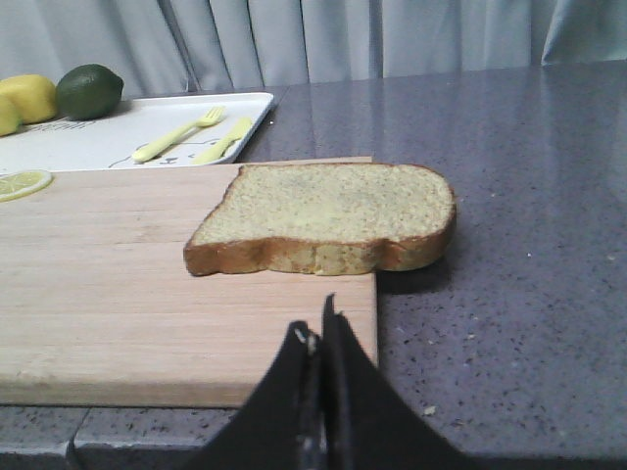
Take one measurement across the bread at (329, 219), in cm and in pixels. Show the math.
Real span ≈ 13.8 cm
Edge pixels: (204, 219), (455, 219)
Apparent span = 455 - 204 = 251 px
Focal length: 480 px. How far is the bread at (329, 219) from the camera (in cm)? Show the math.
Distance = focal length · real span / apparent span = 480 · 13.8 / 251 = 26.4 cm
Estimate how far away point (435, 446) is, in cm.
6.5
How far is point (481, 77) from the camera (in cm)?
66.6
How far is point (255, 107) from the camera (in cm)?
60.9
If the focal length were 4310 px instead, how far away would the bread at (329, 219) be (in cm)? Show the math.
Distance = focal length · real span / apparent span = 4310 · 13.8 / 251 = 237.0 cm
